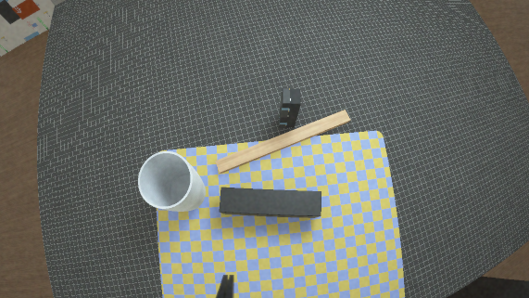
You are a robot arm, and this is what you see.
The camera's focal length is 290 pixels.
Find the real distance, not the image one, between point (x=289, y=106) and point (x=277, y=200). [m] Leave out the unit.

0.140

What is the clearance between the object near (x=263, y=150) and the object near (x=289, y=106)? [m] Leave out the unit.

0.006

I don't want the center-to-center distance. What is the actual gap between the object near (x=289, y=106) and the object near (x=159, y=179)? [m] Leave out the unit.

0.158

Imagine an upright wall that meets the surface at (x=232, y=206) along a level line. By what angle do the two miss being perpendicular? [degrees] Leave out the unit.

0

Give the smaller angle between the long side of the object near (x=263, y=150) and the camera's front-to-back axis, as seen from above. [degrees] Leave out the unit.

67

